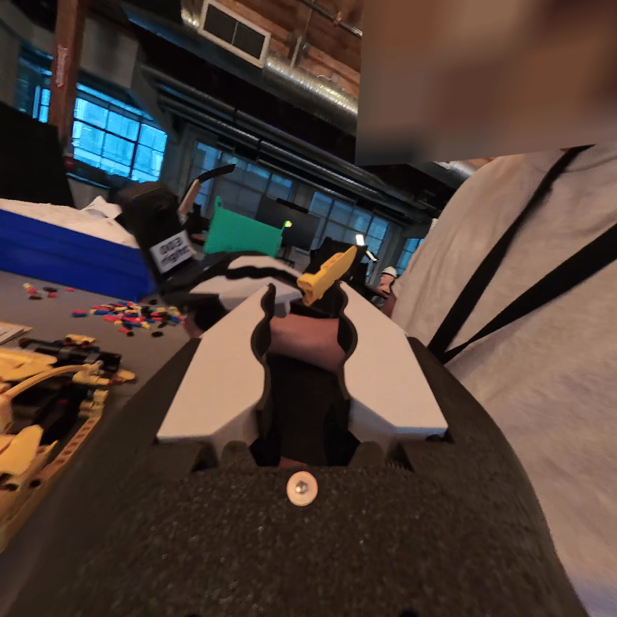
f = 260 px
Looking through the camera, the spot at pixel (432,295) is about 11.3 in away.
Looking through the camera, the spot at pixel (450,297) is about 10.4 in away.
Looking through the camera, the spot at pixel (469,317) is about 9.3 in away.
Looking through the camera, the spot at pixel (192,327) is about 10.4 in away.
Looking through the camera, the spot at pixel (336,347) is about 15.7 in away.
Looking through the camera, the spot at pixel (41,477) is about 6.2 in away.
